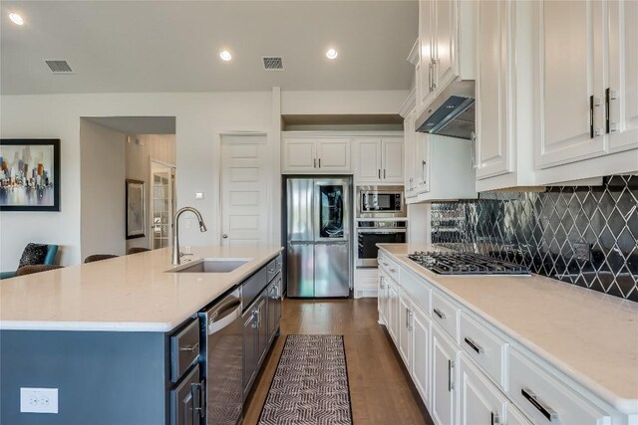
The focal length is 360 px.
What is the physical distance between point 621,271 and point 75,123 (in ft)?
20.8

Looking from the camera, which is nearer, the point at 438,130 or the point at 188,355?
the point at 188,355

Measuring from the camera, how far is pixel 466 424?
137 cm

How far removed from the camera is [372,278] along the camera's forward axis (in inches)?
200

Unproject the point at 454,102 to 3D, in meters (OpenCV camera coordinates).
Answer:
(0.75, -0.62, 2.00)

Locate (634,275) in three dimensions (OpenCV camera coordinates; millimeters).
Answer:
(1126, 224, 1277)

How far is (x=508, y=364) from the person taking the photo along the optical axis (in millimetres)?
1046

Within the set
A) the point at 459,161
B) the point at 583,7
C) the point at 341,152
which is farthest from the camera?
the point at 341,152

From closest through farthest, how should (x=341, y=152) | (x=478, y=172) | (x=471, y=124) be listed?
1. (x=478, y=172)
2. (x=471, y=124)
3. (x=341, y=152)

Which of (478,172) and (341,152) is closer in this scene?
(478,172)

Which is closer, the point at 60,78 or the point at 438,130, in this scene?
the point at 438,130

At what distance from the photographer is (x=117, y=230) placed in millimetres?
6219

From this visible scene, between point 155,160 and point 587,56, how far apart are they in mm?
8358

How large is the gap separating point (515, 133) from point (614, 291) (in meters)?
0.71

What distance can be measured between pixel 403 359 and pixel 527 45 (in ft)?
6.83

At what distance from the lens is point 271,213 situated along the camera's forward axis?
514 centimetres

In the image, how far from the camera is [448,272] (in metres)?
1.86

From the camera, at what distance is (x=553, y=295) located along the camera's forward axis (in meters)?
1.39

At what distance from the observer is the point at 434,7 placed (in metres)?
2.28

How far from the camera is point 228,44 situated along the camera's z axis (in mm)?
4391

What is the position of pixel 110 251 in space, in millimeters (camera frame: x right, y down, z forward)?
(-3524, 656, 6039)

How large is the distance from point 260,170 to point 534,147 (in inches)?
167

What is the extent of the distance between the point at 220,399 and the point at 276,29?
3958mm
